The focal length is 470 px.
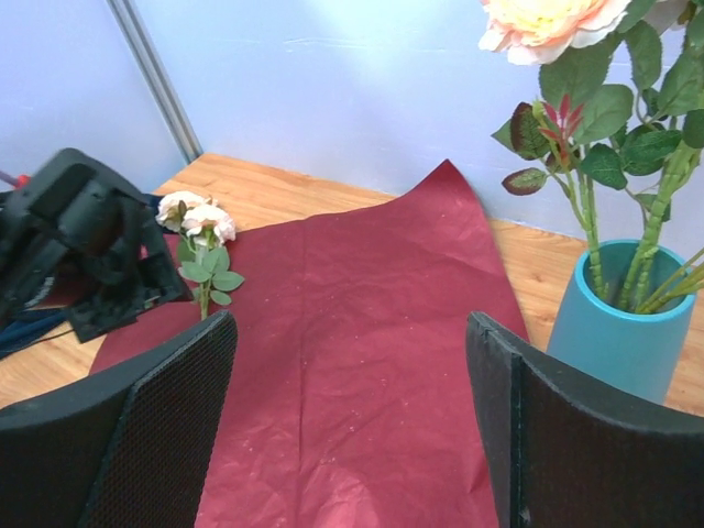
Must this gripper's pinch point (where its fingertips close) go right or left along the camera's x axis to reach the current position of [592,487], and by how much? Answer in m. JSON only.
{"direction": "right", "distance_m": 0.033}

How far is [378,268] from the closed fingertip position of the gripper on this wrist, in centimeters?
49.6

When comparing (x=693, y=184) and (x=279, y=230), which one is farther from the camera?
(x=279, y=230)

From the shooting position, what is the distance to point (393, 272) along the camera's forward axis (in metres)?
0.634

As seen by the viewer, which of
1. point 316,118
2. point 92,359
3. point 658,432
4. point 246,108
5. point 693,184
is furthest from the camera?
point 246,108

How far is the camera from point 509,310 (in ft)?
1.787

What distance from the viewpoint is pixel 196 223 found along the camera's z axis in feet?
2.330

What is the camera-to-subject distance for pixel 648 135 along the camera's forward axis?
0.859 ft

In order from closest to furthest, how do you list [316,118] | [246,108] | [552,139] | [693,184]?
[552,139] → [693,184] → [316,118] → [246,108]

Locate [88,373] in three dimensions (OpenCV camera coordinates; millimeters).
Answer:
(-333, 139, 610)

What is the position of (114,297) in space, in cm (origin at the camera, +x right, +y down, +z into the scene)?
(-22.1, 3.1, 44.9)

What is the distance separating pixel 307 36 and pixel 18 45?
42.7cm

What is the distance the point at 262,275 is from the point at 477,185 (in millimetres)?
329

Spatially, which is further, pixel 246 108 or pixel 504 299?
pixel 246 108

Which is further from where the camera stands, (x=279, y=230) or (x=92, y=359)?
(x=279, y=230)

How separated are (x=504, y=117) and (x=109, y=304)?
0.478m

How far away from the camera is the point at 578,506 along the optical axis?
0.069 metres

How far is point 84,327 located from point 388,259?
1.212ft

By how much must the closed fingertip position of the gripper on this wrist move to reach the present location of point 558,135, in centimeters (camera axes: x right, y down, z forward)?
(11.8, -9.2, 11.6)

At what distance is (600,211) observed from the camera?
574 millimetres

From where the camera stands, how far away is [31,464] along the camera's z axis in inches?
2.37

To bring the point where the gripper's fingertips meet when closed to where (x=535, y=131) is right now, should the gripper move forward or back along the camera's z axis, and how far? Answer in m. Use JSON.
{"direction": "forward", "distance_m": 0.124}

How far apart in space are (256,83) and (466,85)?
35.8cm

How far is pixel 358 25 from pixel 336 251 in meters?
0.298

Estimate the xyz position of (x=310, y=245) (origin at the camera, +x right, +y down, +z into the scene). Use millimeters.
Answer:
(-60, -27, 702)

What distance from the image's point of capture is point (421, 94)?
0.607 metres

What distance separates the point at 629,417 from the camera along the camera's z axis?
66mm
